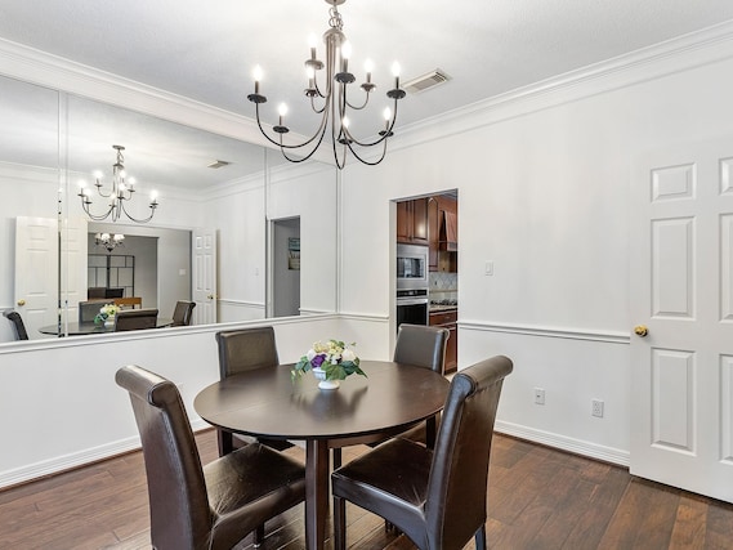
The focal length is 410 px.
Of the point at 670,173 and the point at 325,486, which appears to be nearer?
the point at 325,486

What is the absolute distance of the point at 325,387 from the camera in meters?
1.99

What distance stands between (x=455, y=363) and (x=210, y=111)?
3.83m

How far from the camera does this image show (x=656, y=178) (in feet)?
7.86

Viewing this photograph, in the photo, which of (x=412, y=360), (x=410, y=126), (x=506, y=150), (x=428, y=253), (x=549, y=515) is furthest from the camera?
(x=428, y=253)

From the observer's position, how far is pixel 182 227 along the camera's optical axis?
341 cm

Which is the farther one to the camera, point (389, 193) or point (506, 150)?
point (389, 193)

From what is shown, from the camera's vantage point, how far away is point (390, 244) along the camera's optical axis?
4.09 m

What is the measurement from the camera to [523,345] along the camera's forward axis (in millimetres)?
3065

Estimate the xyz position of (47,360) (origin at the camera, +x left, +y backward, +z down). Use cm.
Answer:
(203, -267, 54)

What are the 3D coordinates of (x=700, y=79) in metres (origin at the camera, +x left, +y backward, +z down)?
(-1.97, -2.32, -1.16)

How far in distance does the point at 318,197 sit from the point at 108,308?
224cm

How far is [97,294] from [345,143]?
2.11 meters

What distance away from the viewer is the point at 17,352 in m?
2.56

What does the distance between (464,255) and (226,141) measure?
90.7 inches

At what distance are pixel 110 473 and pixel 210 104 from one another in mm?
2761

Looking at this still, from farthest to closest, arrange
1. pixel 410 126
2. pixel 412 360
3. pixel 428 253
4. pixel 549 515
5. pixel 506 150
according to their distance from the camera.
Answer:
1. pixel 428 253
2. pixel 410 126
3. pixel 506 150
4. pixel 412 360
5. pixel 549 515

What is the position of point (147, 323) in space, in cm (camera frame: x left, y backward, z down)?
(166, -315, 37)

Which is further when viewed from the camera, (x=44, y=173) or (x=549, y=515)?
(x=44, y=173)

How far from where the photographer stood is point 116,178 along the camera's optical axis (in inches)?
118

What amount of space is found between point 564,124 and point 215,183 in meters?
2.87

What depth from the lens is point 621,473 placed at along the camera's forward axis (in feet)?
8.24

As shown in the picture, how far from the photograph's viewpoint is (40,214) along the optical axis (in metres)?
2.67
